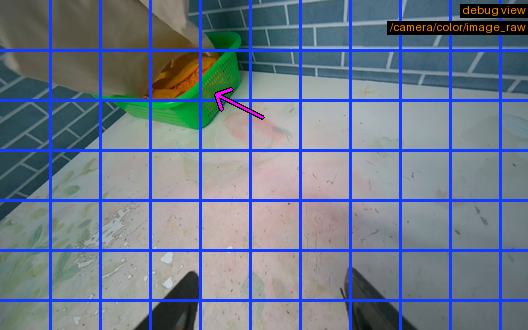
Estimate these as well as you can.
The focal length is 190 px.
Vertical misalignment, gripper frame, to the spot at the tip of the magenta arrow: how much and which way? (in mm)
42 mm up
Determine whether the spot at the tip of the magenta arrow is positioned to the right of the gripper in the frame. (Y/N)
N
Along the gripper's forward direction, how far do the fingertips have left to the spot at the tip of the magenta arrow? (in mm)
402 mm
